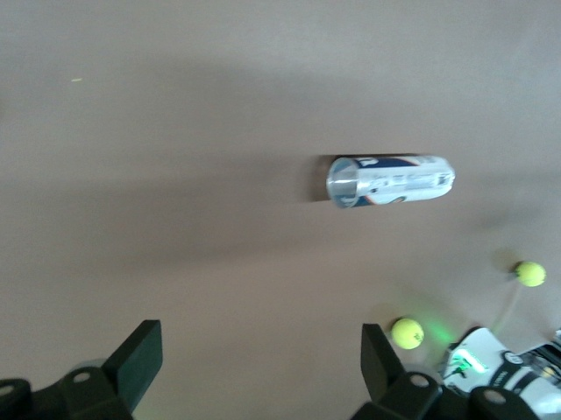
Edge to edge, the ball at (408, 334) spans 71 mm.
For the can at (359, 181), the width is 69 mm.
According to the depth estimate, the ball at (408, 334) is 773 mm from the camera.
